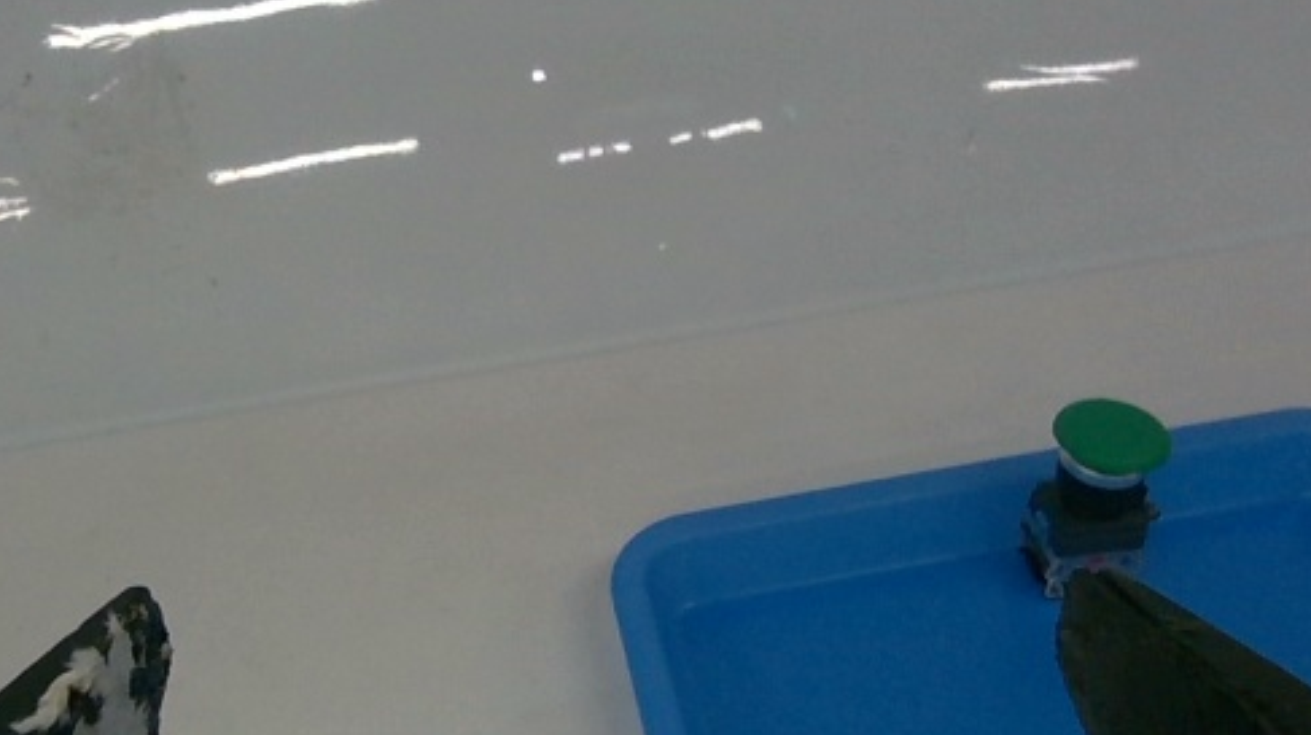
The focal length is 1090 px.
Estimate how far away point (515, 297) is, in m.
0.607
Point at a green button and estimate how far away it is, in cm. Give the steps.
Pixel: (1110, 437)
Opposite edges: (1056, 437), (1169, 437)
Apparent span = 1169 - 1056 = 113 px
Real span ≈ 3.9 cm
Distance = focal length × real span / apparent span = 1090 × 3.9 / 113 = 37.6 cm
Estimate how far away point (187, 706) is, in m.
0.442
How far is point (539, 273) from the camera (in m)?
0.604
